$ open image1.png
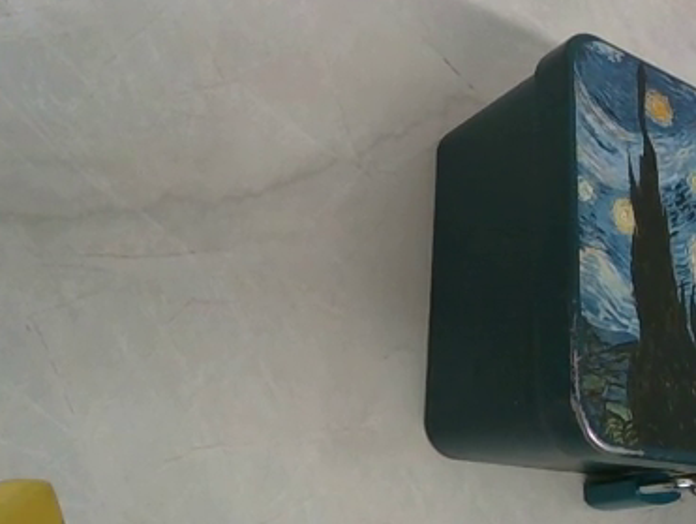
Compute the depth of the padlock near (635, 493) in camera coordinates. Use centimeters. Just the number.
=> 24.9
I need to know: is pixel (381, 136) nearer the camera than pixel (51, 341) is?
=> nope
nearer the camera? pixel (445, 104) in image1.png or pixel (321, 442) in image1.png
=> pixel (321, 442) in image1.png
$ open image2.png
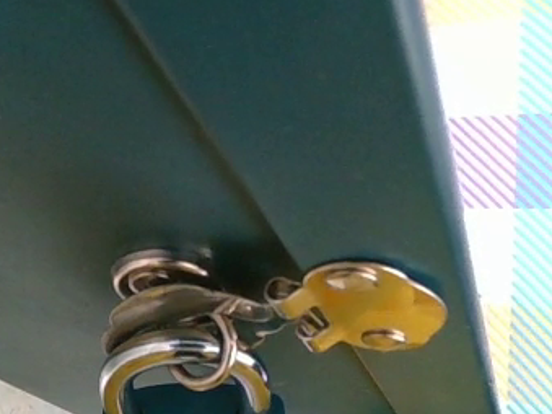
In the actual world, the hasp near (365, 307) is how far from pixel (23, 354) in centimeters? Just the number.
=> 6.0
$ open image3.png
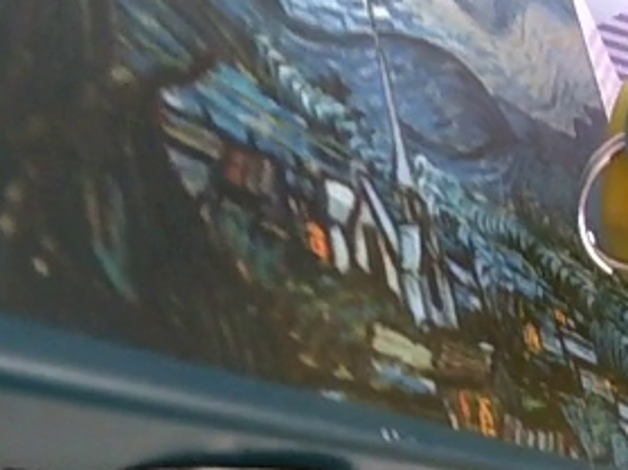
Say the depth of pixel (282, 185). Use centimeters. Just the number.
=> 6.6
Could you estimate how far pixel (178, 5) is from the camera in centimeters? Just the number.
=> 6.4
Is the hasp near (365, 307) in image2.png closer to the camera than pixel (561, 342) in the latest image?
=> yep
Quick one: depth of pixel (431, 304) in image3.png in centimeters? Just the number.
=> 7.8
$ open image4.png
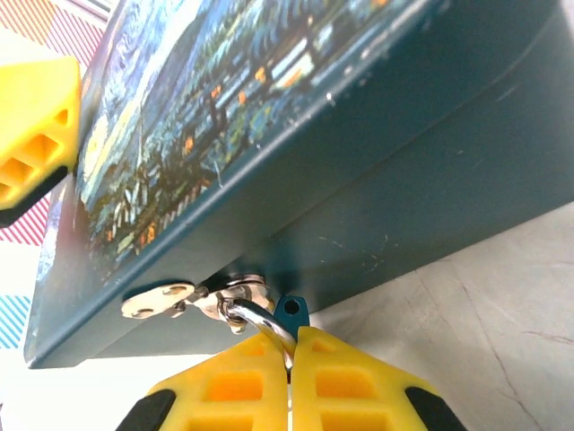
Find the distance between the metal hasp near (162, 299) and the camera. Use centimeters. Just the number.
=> 7.3
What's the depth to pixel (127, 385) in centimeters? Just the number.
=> 22.7
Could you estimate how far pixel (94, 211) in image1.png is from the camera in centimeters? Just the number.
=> 21.5
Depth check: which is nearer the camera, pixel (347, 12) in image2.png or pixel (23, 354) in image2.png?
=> pixel (347, 12) in image2.png
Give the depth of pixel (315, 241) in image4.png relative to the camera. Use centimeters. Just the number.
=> 7.3
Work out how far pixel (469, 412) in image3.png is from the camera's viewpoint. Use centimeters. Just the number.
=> 7.7
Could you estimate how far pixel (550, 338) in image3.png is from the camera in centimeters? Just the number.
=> 9.7
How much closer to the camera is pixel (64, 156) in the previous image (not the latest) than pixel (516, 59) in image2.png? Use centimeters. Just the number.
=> 57.7
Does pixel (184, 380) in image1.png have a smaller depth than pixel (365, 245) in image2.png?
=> nope
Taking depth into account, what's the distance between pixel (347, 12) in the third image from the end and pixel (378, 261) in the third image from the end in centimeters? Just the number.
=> 3.1
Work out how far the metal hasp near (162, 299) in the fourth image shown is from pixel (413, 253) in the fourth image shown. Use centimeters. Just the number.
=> 6.2
